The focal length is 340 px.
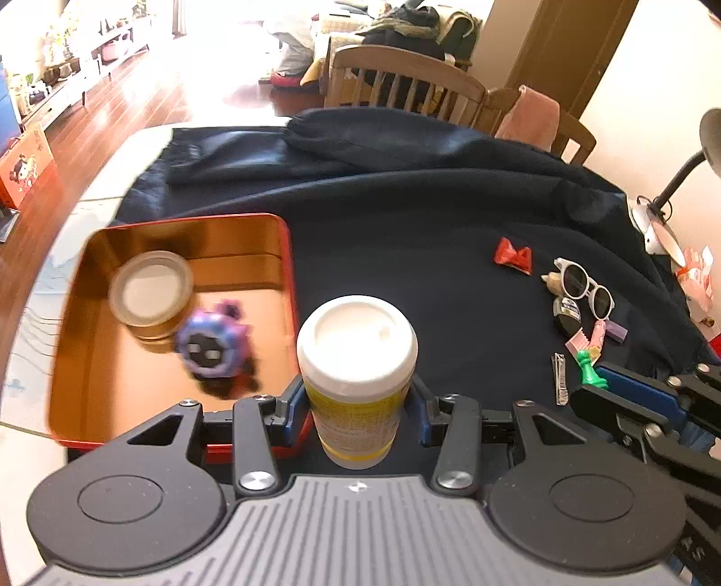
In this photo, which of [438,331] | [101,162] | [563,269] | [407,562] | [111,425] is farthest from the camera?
[101,162]

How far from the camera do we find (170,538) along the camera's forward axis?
4.1cm

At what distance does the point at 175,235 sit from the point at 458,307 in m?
0.27

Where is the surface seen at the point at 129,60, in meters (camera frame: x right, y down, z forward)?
(-2.465, -2.618, 2.323)

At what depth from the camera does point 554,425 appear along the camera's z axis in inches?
3.03

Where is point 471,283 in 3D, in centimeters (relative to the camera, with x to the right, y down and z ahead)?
(12.2, -1.9, 34.5)

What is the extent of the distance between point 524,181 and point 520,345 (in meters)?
0.23

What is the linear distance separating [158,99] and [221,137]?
2.39 meters

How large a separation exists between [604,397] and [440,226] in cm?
28.6

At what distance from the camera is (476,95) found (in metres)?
0.79

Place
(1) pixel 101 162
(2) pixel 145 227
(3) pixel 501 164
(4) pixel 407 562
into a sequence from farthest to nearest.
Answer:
1. (1) pixel 101 162
2. (3) pixel 501 164
3. (2) pixel 145 227
4. (4) pixel 407 562

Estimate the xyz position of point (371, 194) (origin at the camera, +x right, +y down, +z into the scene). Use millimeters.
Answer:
(15, -109, 335)

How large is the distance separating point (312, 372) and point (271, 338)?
17.6 cm

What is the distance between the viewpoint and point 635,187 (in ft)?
2.45

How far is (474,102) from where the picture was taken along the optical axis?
2.669 feet

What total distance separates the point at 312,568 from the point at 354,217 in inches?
12.87

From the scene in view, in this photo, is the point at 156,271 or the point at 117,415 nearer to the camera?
the point at 117,415

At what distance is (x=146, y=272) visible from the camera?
0.823 ft

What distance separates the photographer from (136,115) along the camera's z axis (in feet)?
5.76

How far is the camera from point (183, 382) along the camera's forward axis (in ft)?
0.79

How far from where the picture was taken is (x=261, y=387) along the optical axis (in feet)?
0.82

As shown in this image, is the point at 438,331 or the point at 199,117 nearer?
the point at 438,331
